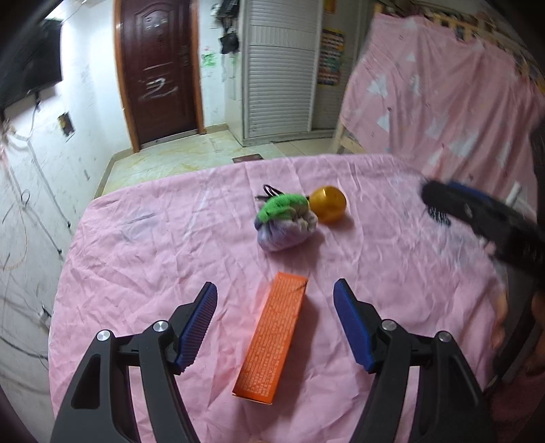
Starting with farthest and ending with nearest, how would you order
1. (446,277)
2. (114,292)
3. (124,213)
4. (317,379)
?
1. (124,213)
2. (446,277)
3. (114,292)
4. (317,379)

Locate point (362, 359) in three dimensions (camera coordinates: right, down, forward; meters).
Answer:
(0.035, 0.050, 0.066)

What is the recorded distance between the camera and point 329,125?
7.262ft

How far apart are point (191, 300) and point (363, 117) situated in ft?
5.508

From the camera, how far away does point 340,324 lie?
0.146 metres

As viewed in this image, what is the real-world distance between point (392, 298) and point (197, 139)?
2438 millimetres

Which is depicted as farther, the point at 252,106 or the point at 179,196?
the point at 252,106

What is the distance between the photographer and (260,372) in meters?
0.101

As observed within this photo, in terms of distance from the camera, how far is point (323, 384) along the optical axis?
0.114m

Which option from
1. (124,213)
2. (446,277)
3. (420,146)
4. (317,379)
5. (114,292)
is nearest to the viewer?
(317,379)

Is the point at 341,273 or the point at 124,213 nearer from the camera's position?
the point at 341,273

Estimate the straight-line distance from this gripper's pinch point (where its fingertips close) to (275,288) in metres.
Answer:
0.012

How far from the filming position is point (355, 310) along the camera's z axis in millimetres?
85

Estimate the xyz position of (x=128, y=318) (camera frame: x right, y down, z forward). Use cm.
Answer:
(-12.1, 7.1, 13.3)

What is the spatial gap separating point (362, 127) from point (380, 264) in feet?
5.155

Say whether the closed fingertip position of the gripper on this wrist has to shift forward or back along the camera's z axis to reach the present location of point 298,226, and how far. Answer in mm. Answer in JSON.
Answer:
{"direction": "forward", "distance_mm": 43}

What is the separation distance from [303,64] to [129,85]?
1824 mm

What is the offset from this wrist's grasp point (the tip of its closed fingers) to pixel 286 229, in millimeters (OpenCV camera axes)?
(10, -37, 36)

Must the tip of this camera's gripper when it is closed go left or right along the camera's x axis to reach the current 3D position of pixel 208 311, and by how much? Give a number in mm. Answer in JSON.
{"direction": "left", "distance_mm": 34}

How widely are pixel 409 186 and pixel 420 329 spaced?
0.784 ft

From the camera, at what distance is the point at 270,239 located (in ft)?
0.568

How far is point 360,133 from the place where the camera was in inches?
55.49

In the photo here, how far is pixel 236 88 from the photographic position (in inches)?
62.30

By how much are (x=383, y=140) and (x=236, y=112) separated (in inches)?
53.72

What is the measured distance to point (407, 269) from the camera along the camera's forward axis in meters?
0.183

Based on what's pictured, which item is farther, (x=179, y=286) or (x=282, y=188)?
(x=282, y=188)

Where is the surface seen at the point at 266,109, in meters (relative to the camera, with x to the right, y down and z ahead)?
(-0.074, -1.174, 1.751)
